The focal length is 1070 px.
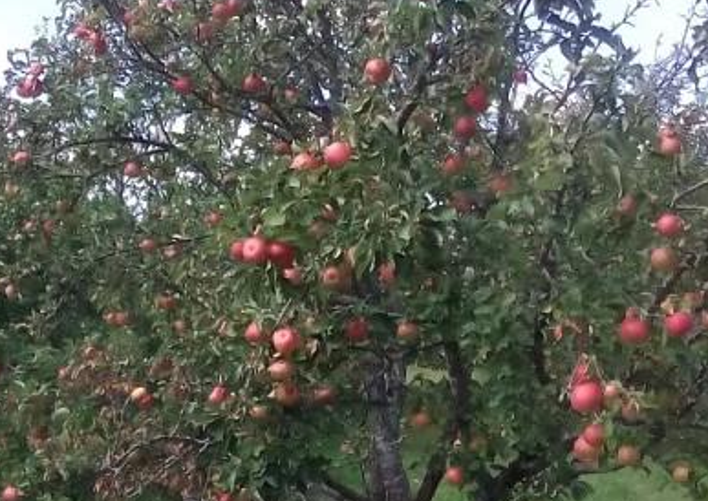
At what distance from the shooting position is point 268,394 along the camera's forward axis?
3.76 m

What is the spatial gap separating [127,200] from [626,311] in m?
3.52

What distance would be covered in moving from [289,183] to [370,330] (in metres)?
0.78

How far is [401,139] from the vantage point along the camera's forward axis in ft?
10.6

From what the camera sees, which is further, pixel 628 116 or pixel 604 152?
pixel 628 116

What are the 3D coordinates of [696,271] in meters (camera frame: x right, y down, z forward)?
(1.08, 0.07, 3.39)

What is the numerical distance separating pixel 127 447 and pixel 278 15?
6.75ft

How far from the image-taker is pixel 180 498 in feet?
14.5

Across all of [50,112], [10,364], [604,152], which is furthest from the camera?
[10,364]

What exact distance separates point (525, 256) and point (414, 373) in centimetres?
169

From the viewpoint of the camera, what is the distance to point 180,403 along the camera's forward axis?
4216 millimetres

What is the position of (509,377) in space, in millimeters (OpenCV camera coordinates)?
(519, 425, 3570)

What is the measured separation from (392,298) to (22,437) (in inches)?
85.2

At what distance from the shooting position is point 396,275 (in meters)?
3.22

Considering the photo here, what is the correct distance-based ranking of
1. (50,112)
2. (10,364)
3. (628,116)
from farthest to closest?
(10,364), (50,112), (628,116)

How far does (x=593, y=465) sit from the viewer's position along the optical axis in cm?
369

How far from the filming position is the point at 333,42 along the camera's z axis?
4.91 metres

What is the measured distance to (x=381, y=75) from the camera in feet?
11.4

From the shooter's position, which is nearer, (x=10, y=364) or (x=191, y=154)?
(x=191, y=154)

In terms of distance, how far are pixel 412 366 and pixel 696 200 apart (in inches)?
76.0

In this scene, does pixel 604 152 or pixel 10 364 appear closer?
pixel 604 152

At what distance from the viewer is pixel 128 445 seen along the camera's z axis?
4196 mm

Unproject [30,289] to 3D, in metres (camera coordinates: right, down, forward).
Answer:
(-2.18, 0.26, 7.13)
